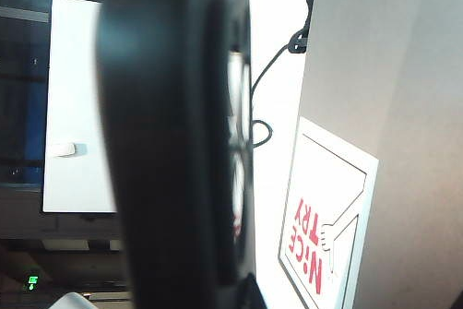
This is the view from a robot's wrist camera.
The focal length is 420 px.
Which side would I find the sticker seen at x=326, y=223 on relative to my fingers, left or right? right
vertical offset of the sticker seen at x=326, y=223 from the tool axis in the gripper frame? down by 0.065 m
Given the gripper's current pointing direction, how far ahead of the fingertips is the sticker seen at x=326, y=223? about 0.089 m
